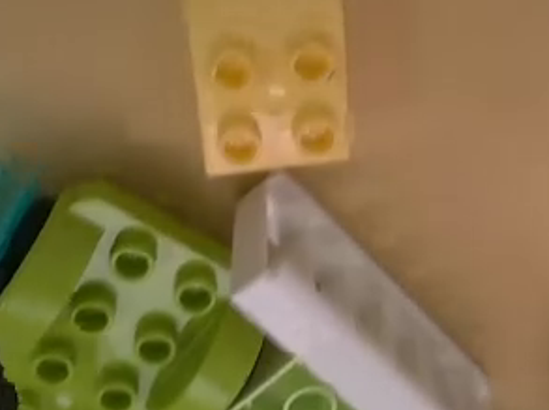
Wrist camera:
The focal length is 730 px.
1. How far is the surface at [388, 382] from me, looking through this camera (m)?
~0.171 meters.
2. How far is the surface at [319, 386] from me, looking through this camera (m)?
~0.188 meters.
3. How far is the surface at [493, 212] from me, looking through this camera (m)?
~0.201 meters.
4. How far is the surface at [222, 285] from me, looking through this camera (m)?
~0.178 meters.
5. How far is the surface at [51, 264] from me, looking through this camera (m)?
~0.166 meters.
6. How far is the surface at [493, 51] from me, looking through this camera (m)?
~0.181 meters.
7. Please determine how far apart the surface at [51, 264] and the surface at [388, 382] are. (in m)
~0.079 meters.
